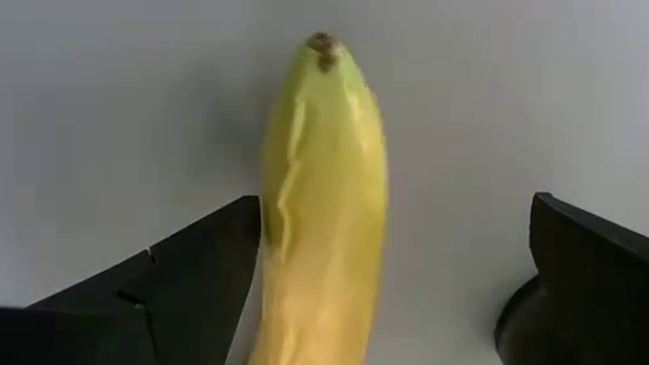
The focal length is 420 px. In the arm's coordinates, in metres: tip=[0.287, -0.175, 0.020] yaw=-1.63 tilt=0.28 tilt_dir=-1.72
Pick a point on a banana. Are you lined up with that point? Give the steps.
Banana: at (321, 214)
Going straight down, the gripper lands at: (375, 174)
Gap right in the picture ≈ -0.022 m
Gap up in the picture ≈ 0.008 m, ignoring height (the point only appears below the landing spot because of the viewpoint)
Picture right, in the arm's axes = (cos(yaw), sin(yaw)) = (cos(-1.63), sin(-1.63)) = (-0.059, -0.998)
Picture up, in the arm's axes = (-sin(yaw), cos(yaw)) = (0.998, -0.059)
Move = gap right × picture right + gap up × picture up = -0.022 × (-0.059, -0.998) + 0.008 × (0.998, -0.059) = (0.009, 0.021) m
Goal = tip + move = (0.287, -0.175) + (0.009, 0.021) = (0.296, -0.154) m
Distance to move = √(0.009² + 0.021²) = 0.023 m
Lined up (within 0.02 m)? 0.023 ≥ 0.02, so no
